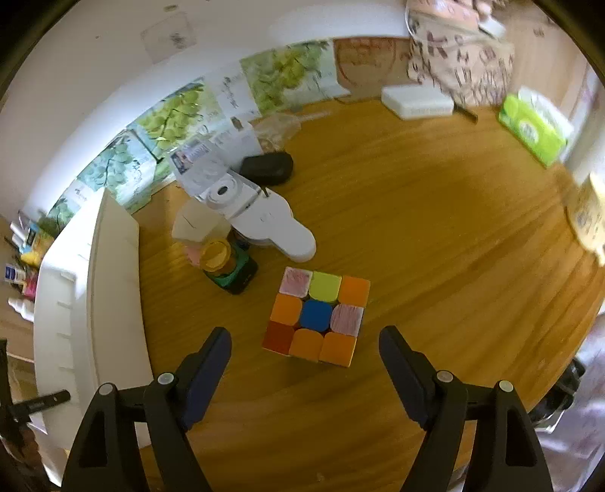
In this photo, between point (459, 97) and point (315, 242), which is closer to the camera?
point (315, 242)

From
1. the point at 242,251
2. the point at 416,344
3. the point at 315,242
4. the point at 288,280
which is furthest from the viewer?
the point at 315,242

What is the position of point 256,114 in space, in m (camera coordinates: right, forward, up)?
(-0.092, 0.356, 0.282)

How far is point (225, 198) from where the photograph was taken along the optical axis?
0.25m

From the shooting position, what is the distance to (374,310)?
0.20 m

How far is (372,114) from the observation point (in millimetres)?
308

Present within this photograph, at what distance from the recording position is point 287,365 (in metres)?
0.20

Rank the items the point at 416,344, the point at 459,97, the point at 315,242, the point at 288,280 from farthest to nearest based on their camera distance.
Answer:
the point at 459,97 > the point at 315,242 > the point at 416,344 > the point at 288,280

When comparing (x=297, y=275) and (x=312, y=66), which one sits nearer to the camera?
(x=297, y=275)

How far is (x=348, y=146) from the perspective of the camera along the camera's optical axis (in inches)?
11.16

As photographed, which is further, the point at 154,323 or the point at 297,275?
the point at 154,323

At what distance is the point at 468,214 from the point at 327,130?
22.9 cm

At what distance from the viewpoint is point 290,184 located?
27.3 cm

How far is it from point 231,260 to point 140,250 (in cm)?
20.2

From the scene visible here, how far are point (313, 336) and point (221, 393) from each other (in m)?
0.13

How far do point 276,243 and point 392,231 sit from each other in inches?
4.63

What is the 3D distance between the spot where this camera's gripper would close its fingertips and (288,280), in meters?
0.04

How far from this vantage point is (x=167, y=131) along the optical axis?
328mm

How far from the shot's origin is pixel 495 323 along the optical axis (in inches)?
6.71

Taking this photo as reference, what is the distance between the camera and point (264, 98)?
0.35 m

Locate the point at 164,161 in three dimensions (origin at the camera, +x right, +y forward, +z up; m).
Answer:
(-0.280, 0.363, 0.210)

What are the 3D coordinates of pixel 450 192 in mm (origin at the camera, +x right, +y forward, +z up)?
(174, 232, 90)

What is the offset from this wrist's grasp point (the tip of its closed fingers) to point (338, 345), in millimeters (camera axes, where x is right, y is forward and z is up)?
(19, 8, -12)

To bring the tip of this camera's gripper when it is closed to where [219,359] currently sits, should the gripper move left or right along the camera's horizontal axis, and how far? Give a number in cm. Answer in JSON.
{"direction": "left", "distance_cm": 4.4}

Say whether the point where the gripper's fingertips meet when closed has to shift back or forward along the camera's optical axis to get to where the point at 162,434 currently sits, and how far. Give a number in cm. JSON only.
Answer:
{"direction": "back", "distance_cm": 8.2}

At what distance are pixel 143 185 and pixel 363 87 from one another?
466 mm
